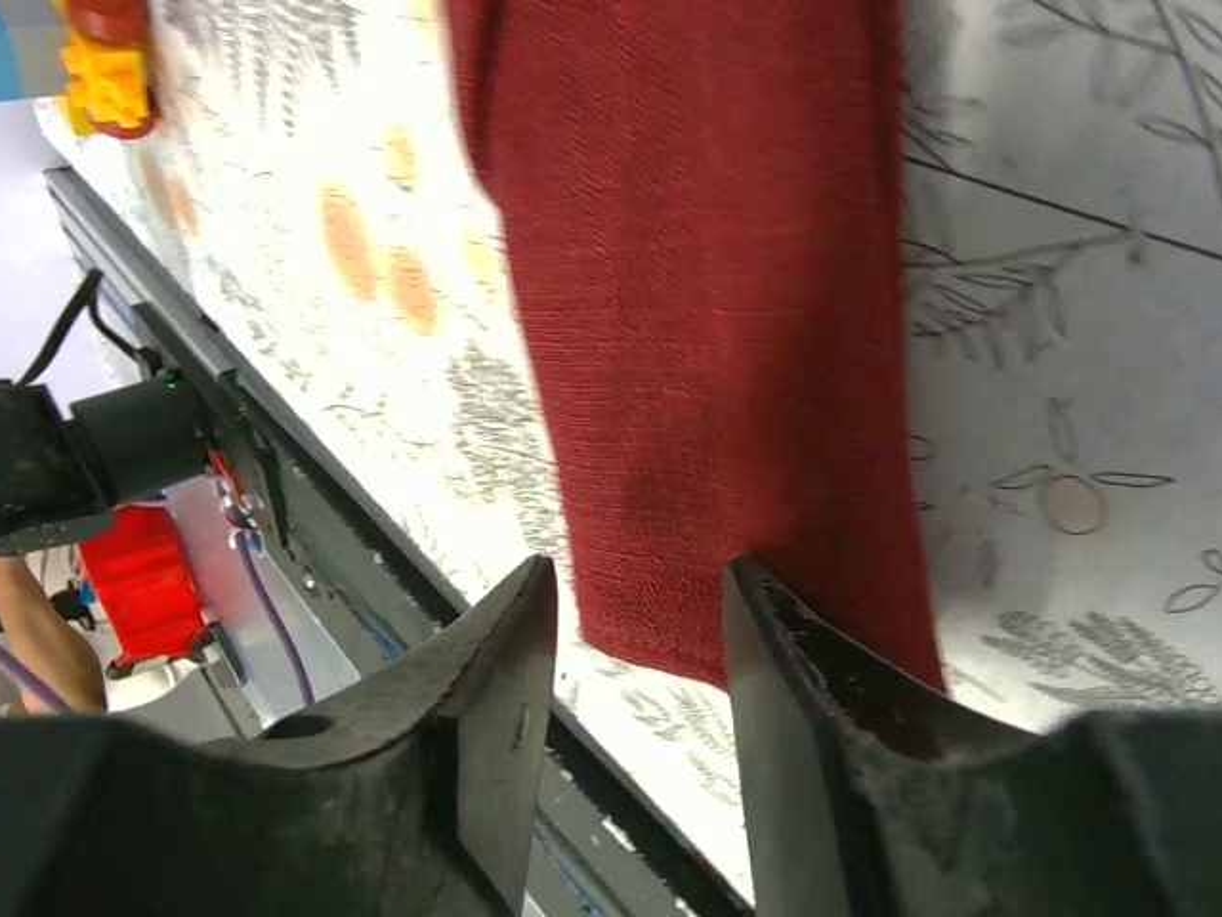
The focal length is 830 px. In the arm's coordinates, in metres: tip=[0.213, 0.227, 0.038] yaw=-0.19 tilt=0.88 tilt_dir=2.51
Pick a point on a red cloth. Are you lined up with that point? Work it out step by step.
Red cloth: at (684, 123)
Spot straight below the gripper: (688, 541)
Gap right in the image ≈ -0.009 m
Gap up in the image ≈ 0.073 m
Image right, in the arm's axes = (cos(yaw), sin(yaw)) = (cos(-0.19), sin(-0.19)) = (0.982, -0.189)
Image up, in the arm's axes = (-sin(yaw), cos(yaw)) = (0.189, 0.982)
Move = gap right · image right + gap up · image up = -0.009 · (0.982, -0.189) + 0.073 · (0.189, 0.982) = (0.005, 0.073) m
Target = tip + move = (0.213, 0.227) + (0.005, 0.073) = (0.218, 0.300) m
Distance to move = √(0.005² + 0.073²) = 0.073 m
Lined up (within 0.02 m)? 0.073 ≥ 0.02, so no
